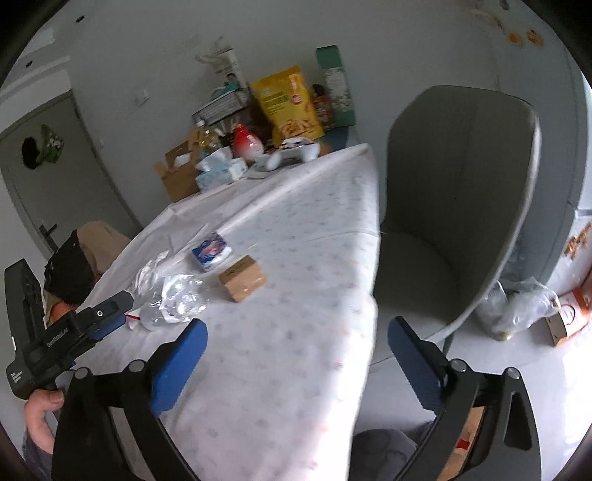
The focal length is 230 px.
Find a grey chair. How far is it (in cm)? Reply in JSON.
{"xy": [455, 207], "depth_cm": 45.4}
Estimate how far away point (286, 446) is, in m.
0.125
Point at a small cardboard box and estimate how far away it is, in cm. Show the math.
Location: (242, 278)
Opposite edges: (226, 291), (259, 266)
Size in pixels = √((259 - 226)² + (291 - 266)²) = 41 px
Physical size ≈ 4.7 cm
Distance = focal length · physical size / size in pixels = 230 · 4.7 / 41 = 26.4 cm
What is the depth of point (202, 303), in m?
0.264
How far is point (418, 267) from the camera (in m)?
0.553
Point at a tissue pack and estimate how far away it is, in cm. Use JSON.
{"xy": [218, 171], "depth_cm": 59.1}
